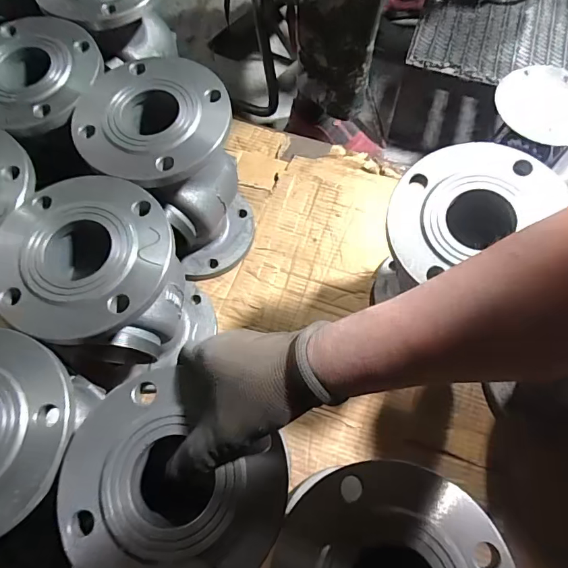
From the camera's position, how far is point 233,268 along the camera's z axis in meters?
0.708

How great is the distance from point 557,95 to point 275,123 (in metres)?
0.591

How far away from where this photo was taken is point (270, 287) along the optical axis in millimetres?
697

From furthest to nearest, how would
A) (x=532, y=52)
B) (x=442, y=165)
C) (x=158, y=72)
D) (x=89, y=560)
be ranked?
1. (x=532, y=52)
2. (x=158, y=72)
3. (x=442, y=165)
4. (x=89, y=560)

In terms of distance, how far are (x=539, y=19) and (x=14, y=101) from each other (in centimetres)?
96.9

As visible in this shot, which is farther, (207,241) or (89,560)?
(207,241)

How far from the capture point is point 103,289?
15.74 inches

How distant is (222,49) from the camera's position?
1125 mm

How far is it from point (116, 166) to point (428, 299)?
1.157 feet

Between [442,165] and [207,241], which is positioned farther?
[207,241]

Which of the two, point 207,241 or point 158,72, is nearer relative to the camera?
point 158,72

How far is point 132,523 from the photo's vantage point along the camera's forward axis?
0.319 metres

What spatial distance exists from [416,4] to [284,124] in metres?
0.513

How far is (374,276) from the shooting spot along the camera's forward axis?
702mm

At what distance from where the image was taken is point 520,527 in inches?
21.76

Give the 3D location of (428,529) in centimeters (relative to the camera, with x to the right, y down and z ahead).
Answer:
(10.6, 18.0, 31.5)

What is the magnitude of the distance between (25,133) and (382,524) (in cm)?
53.8

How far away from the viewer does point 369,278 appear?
0.697 metres

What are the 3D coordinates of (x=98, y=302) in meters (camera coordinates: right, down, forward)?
(-0.171, 0.017, 0.394)

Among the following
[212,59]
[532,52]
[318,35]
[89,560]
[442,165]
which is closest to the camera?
[89,560]

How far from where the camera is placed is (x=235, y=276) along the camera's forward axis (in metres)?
0.706

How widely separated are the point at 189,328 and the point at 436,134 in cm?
74.0

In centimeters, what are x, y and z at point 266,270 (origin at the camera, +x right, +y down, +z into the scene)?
(-3.0, -2.2, 70.8)
